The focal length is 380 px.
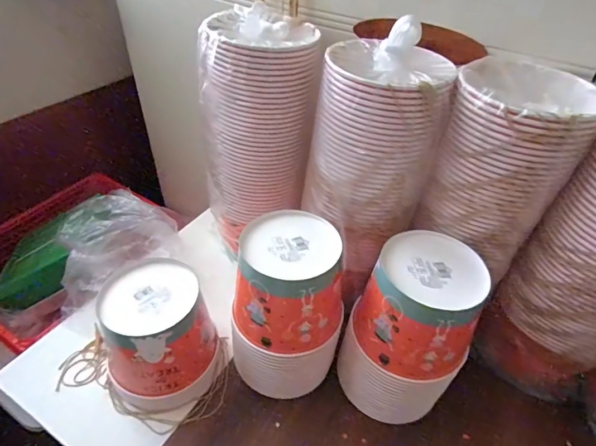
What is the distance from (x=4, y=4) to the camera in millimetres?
804

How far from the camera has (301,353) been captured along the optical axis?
53.5 cm

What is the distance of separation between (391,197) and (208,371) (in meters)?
0.395

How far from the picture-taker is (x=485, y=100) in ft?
1.377

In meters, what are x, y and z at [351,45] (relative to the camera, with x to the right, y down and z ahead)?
(0.074, -0.248, 0.535)

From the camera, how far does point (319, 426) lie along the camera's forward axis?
572 millimetres

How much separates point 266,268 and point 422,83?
0.926 feet

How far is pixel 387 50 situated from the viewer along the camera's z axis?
46.6cm

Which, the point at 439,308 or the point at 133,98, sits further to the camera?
the point at 133,98

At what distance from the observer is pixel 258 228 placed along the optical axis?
52.8cm

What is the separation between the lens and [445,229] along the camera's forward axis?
21.19 inches

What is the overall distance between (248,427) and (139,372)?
179 millimetres

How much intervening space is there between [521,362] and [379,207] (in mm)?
346

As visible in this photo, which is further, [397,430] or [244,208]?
[244,208]

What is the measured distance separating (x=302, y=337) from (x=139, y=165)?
997 millimetres

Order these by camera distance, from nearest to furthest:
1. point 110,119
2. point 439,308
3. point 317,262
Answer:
1. point 439,308
2. point 317,262
3. point 110,119

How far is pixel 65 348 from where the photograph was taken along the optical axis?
0.630 meters

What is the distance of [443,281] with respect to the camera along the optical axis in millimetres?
470

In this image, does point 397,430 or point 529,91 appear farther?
point 397,430

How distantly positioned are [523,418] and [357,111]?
53.8cm

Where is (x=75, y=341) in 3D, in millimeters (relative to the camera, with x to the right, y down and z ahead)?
(-371, 197, 639)

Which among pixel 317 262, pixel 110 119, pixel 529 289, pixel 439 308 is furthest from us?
pixel 110 119

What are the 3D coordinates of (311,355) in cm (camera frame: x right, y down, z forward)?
(2.0, 19.1, 55.0)
